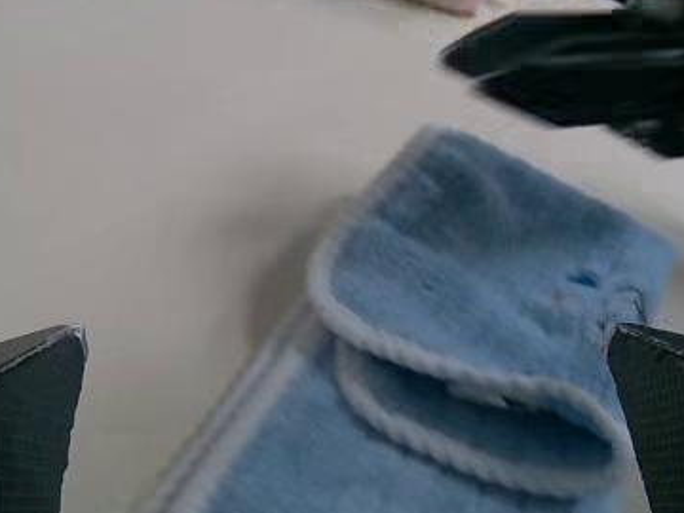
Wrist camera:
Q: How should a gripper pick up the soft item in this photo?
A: Pinch a folded edge of the fabric gently and lift slowly so that it doesn't slip out or bunch up.
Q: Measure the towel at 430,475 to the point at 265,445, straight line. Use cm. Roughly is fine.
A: 5 cm
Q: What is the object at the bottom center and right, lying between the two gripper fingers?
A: It is a folded blue cloth with a pale stitched edge, which looks like a towel.
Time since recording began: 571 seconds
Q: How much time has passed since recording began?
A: 571 seconds
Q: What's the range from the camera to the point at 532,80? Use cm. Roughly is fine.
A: 24 cm
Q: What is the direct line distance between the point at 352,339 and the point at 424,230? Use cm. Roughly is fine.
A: 7 cm
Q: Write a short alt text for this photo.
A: A blurry wrist-camera view of a folded blue cloth with pale edging on a light surface, with dark gripper fingers at the sides.
